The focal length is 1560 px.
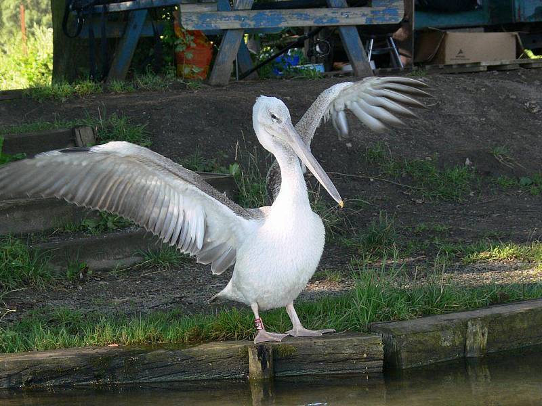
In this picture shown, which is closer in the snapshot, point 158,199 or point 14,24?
point 158,199

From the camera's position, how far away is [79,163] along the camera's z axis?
8.66m

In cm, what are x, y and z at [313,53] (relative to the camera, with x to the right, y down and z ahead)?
(59, -208, 2173)

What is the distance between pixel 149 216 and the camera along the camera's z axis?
9.18 meters

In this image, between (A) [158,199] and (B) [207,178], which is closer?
(A) [158,199]

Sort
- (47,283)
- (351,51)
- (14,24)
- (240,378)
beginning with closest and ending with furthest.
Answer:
(240,378), (47,283), (351,51), (14,24)

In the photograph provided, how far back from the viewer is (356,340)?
26.2 ft

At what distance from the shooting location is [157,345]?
811 centimetres

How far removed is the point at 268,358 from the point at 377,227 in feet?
14.5

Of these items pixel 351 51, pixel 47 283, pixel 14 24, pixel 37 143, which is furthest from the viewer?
pixel 14 24

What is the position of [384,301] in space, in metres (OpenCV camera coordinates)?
(0.64, 0.55, 8.77)

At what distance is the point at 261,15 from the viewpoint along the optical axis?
1725 cm

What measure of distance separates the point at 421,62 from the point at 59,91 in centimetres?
676

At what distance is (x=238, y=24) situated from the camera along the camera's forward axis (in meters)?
17.1

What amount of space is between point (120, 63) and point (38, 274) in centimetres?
766

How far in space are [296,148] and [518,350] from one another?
166 centimetres

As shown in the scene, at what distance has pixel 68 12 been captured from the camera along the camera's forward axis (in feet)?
59.1

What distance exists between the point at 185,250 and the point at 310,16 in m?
8.79

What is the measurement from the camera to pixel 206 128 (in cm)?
1492

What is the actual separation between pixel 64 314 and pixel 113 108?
230 inches

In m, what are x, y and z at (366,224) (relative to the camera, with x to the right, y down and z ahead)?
(0.81, 0.18, 13.09)

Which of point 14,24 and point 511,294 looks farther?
point 14,24

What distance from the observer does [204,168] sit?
45.1ft
